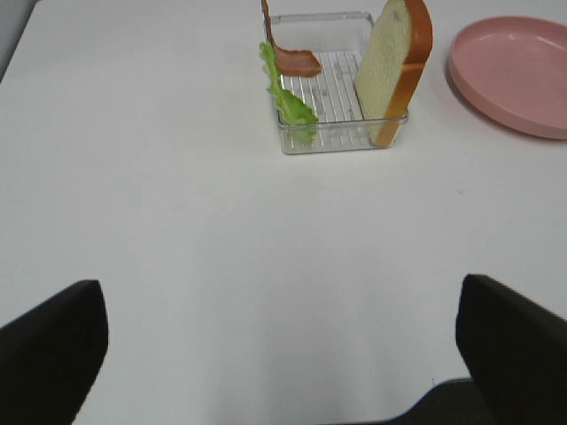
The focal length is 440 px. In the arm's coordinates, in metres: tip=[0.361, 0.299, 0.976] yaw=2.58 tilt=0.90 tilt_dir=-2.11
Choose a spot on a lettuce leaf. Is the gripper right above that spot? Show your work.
Lettuce leaf: at (296, 112)
Going straight down, the gripper lands at: (283, 402)
Error right in the image ≈ 0.014 m
Error up in the image ≈ 0.271 m
Image right, in the arm's axes = (cos(yaw), sin(yaw)) = (cos(2.58), sin(2.58)) = (-0.846, 0.533)
Image up, in the arm's axes = (-sin(yaw), cos(yaw)) = (-0.533, -0.846)
Move = error right * image right + error up * image up = 0.014 * (-0.846, 0.533) + 0.271 * (-0.533, -0.846) = (-0.156, -0.222) m
Target = tip + move = (0.361, 0.299) + (-0.156, -0.222) = (0.205, 0.077) m
Distance to move = sqrt((-0.156)^2 + (-0.222)^2) = 0.271 m
Lined up (within 0.02 m)? 0.271 >= 0.02, so no
